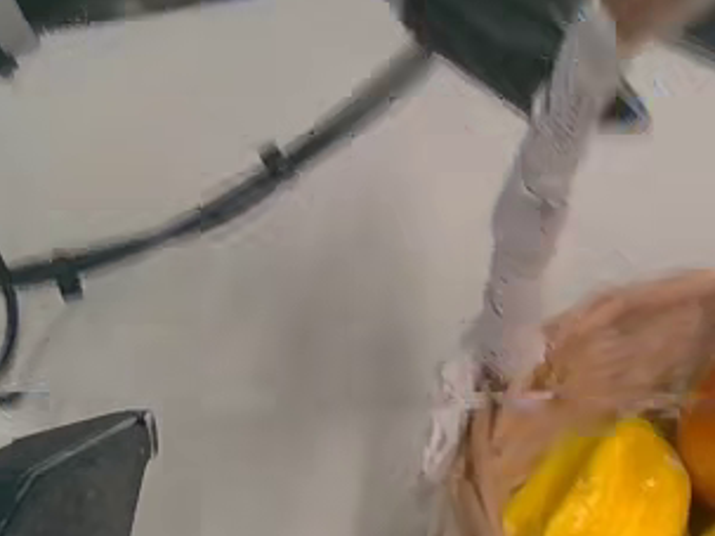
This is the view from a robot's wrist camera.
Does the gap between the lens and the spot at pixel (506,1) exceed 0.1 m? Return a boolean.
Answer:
True
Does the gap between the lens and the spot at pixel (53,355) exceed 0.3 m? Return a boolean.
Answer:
True
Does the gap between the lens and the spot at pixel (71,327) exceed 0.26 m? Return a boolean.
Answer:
True
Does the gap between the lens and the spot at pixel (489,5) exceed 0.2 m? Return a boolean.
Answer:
True
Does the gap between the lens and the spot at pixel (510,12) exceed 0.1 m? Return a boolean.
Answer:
True
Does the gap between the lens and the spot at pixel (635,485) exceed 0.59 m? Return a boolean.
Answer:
False
